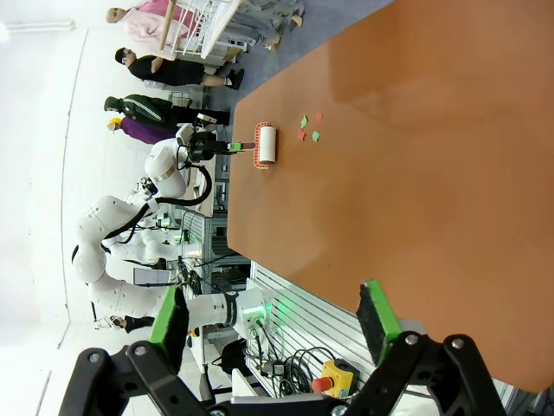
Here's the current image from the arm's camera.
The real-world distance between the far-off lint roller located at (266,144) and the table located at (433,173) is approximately 21.1 inches.
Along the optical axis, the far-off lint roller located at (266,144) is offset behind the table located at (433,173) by 17.5 inches.
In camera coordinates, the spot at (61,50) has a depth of 113.8 inches.
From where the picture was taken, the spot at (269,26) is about 95.2 inches away.
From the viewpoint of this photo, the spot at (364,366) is 26.3 inches away.
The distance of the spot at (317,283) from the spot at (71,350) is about 142.9 inches.
